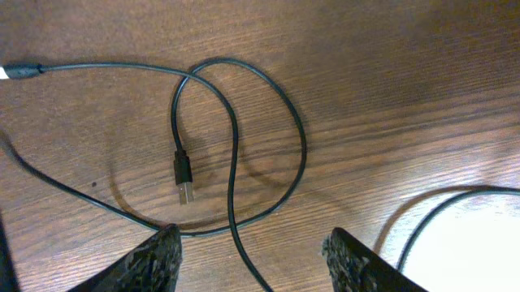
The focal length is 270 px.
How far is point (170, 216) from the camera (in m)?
0.175
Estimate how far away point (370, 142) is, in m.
0.179
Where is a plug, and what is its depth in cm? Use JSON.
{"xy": [181, 162], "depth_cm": 17.1}
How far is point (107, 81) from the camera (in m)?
0.175
